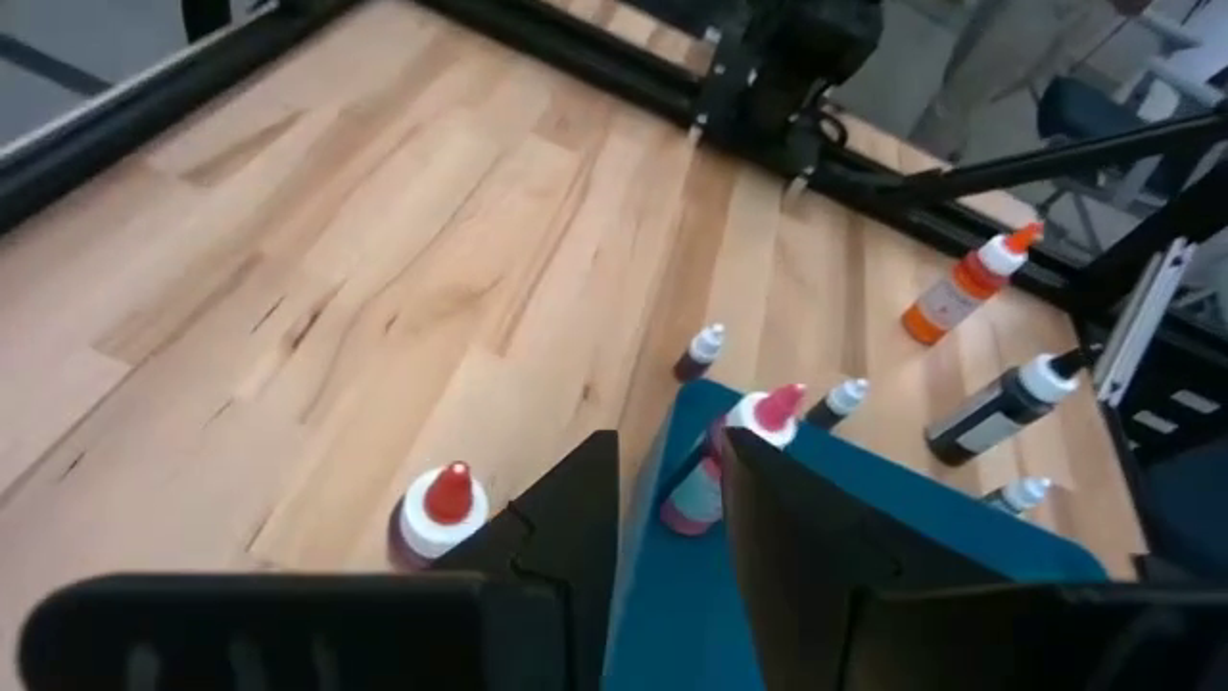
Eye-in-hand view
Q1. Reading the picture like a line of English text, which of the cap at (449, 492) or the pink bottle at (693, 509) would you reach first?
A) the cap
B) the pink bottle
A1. A) the cap

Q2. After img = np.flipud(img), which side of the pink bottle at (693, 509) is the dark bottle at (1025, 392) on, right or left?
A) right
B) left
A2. A) right

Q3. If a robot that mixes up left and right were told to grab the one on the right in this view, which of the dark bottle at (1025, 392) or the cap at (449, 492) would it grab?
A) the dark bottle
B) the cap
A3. B) the cap

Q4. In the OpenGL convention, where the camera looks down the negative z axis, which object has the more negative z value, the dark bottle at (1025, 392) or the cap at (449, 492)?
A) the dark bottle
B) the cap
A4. A) the dark bottle

